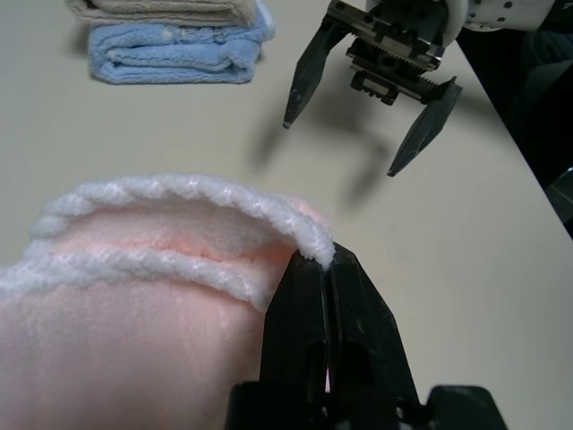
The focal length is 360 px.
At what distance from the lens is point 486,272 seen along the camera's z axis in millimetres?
240

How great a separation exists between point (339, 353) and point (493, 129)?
1.122 ft

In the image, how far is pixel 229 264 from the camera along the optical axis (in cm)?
12.6

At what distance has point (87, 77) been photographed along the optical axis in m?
0.319

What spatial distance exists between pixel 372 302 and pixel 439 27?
21.8 cm

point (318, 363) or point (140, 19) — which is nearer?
point (318, 363)

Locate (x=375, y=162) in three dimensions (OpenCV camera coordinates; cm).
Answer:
(7.3, -4.7, 29.3)

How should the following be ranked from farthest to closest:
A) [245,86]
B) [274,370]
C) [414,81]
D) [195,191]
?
[245,86] → [414,81] → [195,191] → [274,370]

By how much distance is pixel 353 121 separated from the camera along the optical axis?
1.054 ft

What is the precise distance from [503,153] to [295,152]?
190 millimetres

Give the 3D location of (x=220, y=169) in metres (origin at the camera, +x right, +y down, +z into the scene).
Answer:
(-0.051, -0.038, 0.269)

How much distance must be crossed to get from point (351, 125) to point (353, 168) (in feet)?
0.176

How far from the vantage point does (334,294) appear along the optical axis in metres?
0.088

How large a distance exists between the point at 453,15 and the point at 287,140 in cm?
14.5

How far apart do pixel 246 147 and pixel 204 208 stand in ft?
0.608

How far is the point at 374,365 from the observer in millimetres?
69

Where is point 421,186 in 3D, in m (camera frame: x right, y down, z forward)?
(0.107, -0.026, 0.282)

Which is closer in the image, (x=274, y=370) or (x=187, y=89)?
(x=274, y=370)

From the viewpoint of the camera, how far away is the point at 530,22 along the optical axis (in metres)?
0.269

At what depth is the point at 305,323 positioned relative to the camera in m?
0.076

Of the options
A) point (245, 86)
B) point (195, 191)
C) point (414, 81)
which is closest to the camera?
point (195, 191)

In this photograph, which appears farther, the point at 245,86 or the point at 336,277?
the point at 245,86

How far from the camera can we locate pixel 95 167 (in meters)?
0.257
